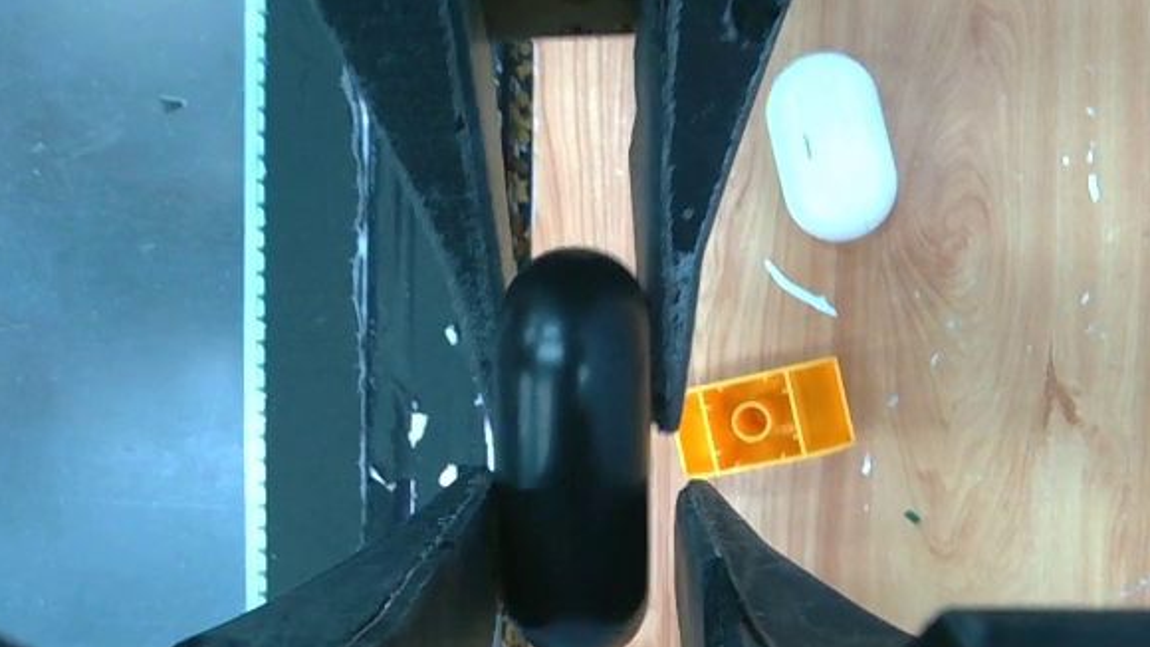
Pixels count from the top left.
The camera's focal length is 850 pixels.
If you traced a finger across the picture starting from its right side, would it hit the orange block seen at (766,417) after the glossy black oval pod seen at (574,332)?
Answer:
no
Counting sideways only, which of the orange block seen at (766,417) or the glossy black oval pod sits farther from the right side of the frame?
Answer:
the glossy black oval pod
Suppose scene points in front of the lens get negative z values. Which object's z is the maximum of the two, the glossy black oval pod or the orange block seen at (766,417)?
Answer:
the glossy black oval pod
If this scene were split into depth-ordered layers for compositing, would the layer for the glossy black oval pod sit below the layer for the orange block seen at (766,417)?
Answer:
no
